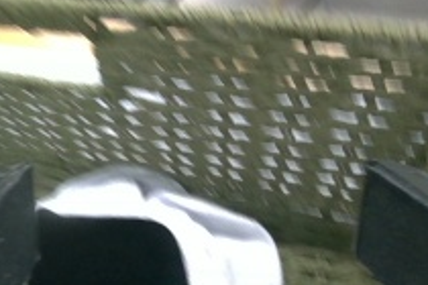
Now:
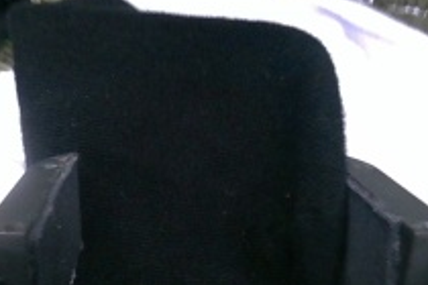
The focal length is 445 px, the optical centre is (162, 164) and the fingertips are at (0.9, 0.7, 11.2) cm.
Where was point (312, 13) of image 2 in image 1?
[173, 209]
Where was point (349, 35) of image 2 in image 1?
[196, 221]
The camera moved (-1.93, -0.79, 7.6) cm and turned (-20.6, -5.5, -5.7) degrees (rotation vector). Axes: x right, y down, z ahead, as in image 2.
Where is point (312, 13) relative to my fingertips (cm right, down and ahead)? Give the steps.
Match in image 1: (173, 209)
Lens distortion: small
Without the rotation = (173, 209) rotated by (20.6, 5.5, 5.7) degrees = (221, 49)
Parallax in x = 221 - 312 = -91 px
Pixels from centre = 221 - 162 = 59 px
Depth = (focal length × move right - pixels from centre × move ahead) / parallax = (445 × (-1.93) - 59 × 7.6) / (-91) = (-858.85 - 448.4) / (-91) = -1307.25 / (-91) = 14.4 cm
Right of the camera = (x - centre x) × depth / focal length = (312 - 162) × 14.4 / 445 = 4.9 cm
Down from the camera = (y - centre y) × depth / focal length = (13 - 164) × 14.4 / 445 = -4.9 cm
From the fingertips = (right, down, depth) - fingertips = (4.9, -4.9, 14.4) - (0.9, 0.7, 11.2) = (4.0, -5.6, 3.2) cm
Between the fingers? no
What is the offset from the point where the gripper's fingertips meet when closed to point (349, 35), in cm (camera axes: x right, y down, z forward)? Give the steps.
Match in image 1: (196, 221)
Lens distortion: small
Without the rotation = (196, 221) rotated by (20.6, 5.5, 5.7) degrees = (243, 64)
Parallax in x = 243 - 349 = -106 px
Pixels from centre = 243 - 162 = 81 px
Depth = (focal length × move right - pixels from centre × move ahead) / parallax = (445 × (-1.93) - 81 × 7.6) / (-106) = (-858.85 - 615.6) / (-106) = -1474.45 / (-106) = 13.9 cm
Right of the camera = (x - centre x) × depth / focal length = (349 - 162) × 13.9 / 445 = 5.8 cm
Down from the camera = (y - centre y) × depth / focal length = (35 - 164) × 13.9 / 445 = -4.0 cm
From the fingertips = (right, down, depth) - fingertips = (5.8, -4.0, 13.9) - (0.9, 0.7, 11.2) = (4.9, -4.7, 2.7) cm
Between the fingers? no
